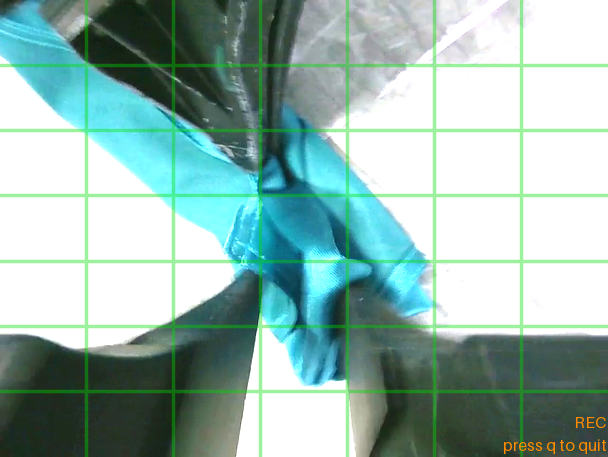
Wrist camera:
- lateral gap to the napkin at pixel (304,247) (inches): right 0.1
